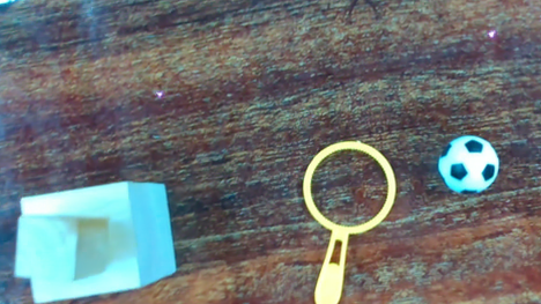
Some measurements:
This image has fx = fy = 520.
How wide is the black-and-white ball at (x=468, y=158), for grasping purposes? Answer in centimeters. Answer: Around 3.4 cm across.
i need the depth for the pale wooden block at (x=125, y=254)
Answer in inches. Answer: 10.9 in.
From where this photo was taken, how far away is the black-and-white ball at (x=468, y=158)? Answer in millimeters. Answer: Its depth is about 297 mm.
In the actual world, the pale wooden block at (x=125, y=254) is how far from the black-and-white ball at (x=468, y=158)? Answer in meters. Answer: Roughly 0.195 m in a straight line.
